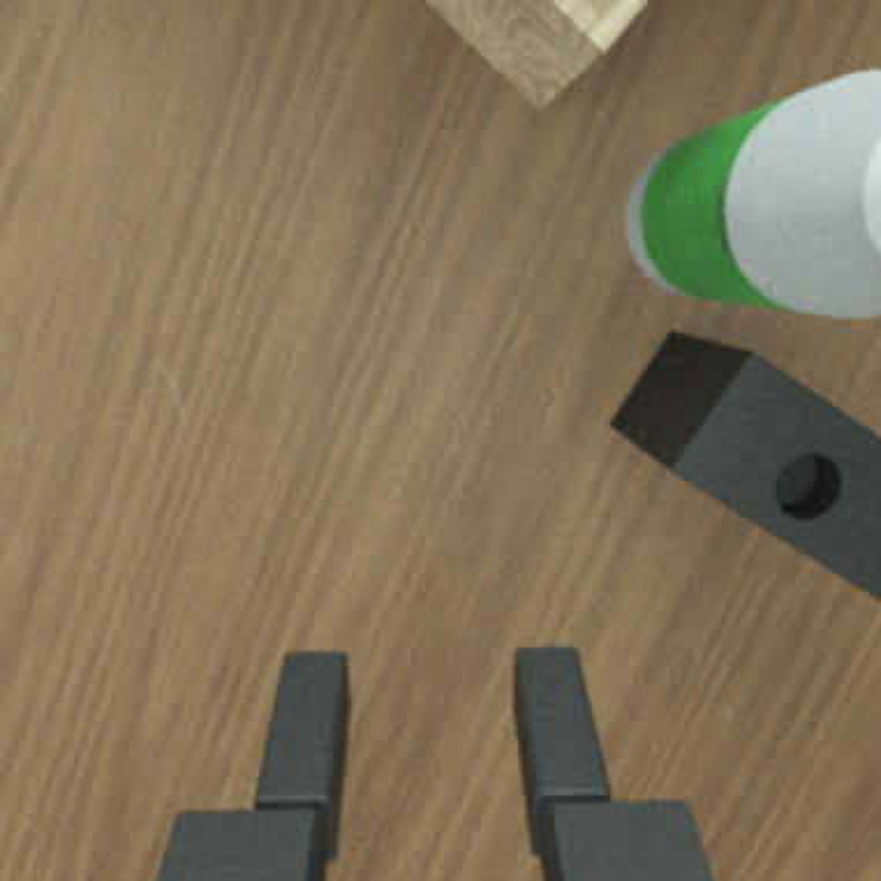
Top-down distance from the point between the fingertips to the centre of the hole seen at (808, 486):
10 cm
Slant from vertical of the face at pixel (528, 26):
0°
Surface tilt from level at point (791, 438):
0°
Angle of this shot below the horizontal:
77°
